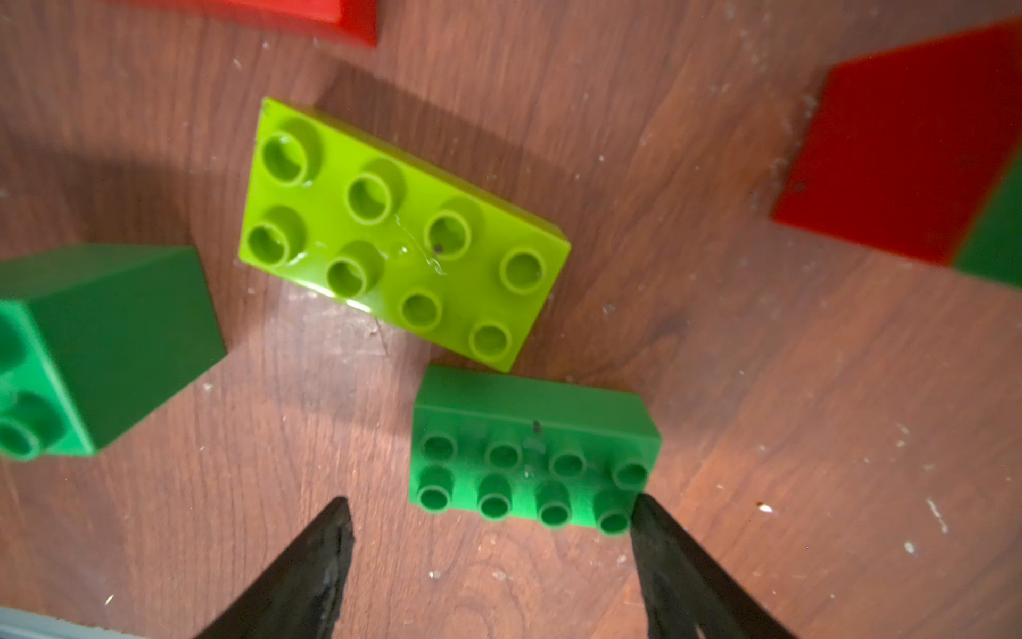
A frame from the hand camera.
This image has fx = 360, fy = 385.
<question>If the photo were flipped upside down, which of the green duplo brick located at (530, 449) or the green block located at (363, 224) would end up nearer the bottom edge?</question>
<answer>the green block</answer>
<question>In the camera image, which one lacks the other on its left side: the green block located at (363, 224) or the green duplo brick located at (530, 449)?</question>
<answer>the green block</answer>
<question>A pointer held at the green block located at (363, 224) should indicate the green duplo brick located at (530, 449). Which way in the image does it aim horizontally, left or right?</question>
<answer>right</answer>
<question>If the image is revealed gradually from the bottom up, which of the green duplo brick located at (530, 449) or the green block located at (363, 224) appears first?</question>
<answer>the green duplo brick</answer>
